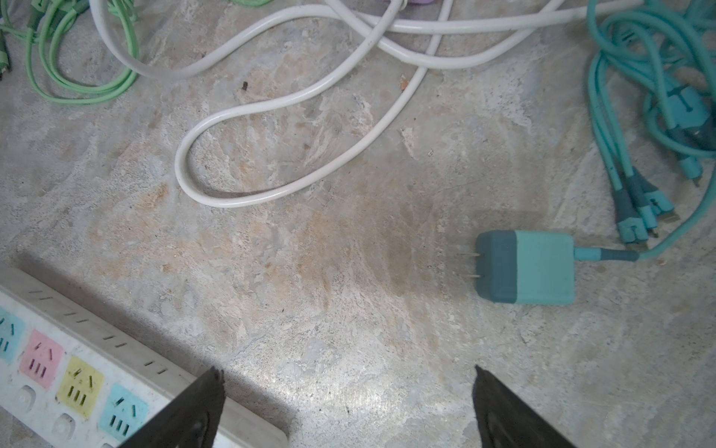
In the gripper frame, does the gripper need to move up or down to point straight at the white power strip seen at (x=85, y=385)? down
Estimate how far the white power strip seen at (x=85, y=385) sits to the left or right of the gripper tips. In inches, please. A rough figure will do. left 8 inches
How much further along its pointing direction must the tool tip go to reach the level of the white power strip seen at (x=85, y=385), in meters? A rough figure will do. around 0.06 meters
